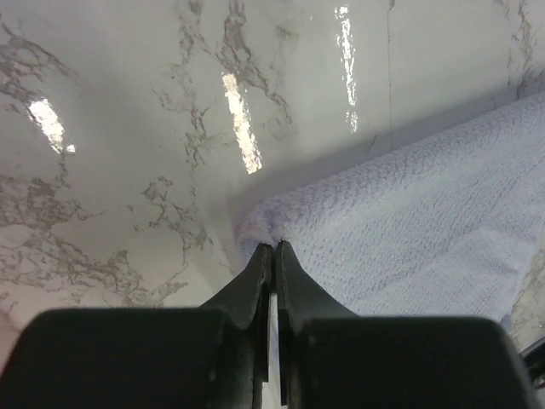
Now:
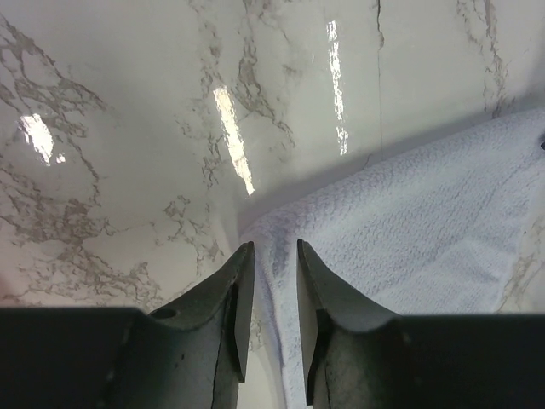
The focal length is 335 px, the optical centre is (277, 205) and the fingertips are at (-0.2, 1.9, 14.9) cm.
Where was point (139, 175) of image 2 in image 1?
[112, 152]
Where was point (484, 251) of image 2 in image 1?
[502, 241]
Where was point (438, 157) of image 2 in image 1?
[462, 144]
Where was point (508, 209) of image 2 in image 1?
[531, 195]
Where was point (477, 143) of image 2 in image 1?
[507, 126]
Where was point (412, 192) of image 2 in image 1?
[430, 184]
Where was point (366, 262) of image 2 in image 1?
[373, 257]
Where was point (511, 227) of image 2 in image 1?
[532, 215]
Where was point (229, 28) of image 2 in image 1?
out of view
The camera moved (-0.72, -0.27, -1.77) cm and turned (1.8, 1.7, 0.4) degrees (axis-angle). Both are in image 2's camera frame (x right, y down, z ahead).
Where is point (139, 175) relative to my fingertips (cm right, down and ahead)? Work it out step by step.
Match in image 1: (112, 152)
Lens distortion: small
Without the rotation = (112, 152) rotated by (-1.8, -1.7, -0.4) degrees = (100, 163)
Disparity in x = 100 - 139 = -39 px
Pixels from centre = 100 - 277 = -177 px
Depth = (focal length × move right - pixels from centre × move ahead) / disparity = (335 × (-0.72) - (-177) × (-1.77)) / (-39) = (-241.2 - 313.29) / (-39) = -554.49 / (-39) = 14.2 cm
Right of the camera = (x - centre x) × depth / focal length = (139 - 277) × 14.2 / 335 = -5.8 cm
Down from the camera = (y - centre y) × depth / focal length = (175 - 205) × 14.2 / 335 = -1.3 cm
Offset = (right, down, depth) - fingertips = (-5.8, -1.3, 14.2) - (-0.2, 1.9, 14.9) = (-5.6, -3.2, -0.7) cm
Between the fingers? no
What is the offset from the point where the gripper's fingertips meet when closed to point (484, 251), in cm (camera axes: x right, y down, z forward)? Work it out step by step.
Match in image 1: (502, 241)
Lens distortion: small
Without the rotation = (502, 241) rotated by (-1.8, -1.7, -0.4) degrees = (489, 249)
Disparity in x = 489 - 484 = 5 px, too small to triangulate
Depth ≈ 27.5 cm
Right of the camera ≈ 17.2 cm
Down from the camera ≈ 3.8 cm
Offset = (right, down, depth) - fingertips = (17.2, 3.8, 27.5) - (-0.2, 1.9, 14.9) = (17.4, 1.9, 12.6) cm
Between the fingers? no
